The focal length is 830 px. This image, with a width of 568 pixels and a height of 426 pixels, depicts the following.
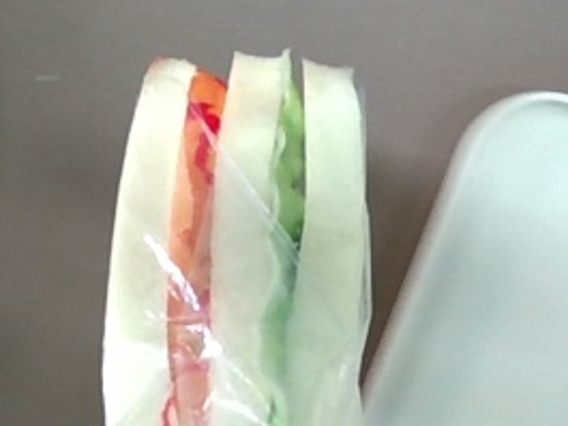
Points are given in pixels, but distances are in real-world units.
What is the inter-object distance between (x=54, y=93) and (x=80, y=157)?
29 mm

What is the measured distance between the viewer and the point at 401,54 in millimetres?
335

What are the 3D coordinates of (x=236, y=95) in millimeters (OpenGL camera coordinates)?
(-10, 25, -180)

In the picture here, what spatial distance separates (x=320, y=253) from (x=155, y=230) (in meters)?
0.032

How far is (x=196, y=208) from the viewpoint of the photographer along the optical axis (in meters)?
0.163

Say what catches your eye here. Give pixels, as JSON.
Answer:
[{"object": "clear-wrapped sandwich", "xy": [236, 335]}]

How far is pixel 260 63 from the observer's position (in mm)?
187

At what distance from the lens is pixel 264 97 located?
17.9 cm

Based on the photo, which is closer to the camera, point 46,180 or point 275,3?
point 275,3

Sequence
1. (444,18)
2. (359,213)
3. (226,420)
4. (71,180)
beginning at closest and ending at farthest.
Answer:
(226,420)
(359,213)
(444,18)
(71,180)

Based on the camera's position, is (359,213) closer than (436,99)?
Yes

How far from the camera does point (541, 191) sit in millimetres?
340

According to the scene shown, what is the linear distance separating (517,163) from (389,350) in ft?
0.312

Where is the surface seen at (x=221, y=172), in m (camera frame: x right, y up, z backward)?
(-0.012, 0.008, -0.166)

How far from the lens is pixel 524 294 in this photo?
349 millimetres

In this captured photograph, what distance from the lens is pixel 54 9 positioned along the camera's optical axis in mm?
342

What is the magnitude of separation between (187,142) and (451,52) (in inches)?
7.47

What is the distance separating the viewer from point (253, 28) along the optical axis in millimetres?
338
